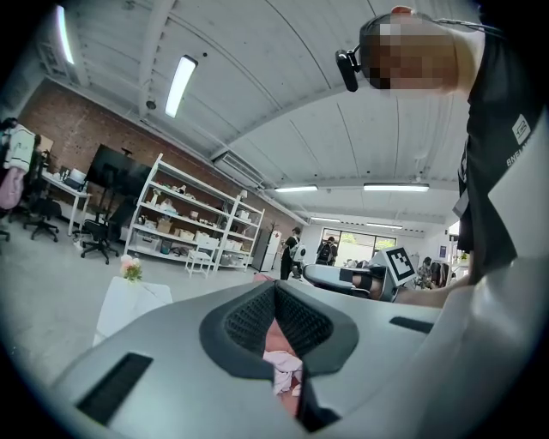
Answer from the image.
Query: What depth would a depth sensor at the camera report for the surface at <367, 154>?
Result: About 6.1 feet from the camera.
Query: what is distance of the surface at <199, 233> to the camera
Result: Roughly 8.8 feet.
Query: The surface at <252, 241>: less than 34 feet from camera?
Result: yes
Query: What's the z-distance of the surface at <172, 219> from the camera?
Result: Approximately 8.8 feet.
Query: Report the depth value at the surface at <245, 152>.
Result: 9.5 feet, roughly.
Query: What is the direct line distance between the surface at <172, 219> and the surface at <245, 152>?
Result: Around 7.9 feet, point to point.
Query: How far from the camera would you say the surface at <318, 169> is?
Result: 9.2 feet from the camera.
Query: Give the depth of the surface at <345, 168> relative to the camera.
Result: 8.0 feet or so.
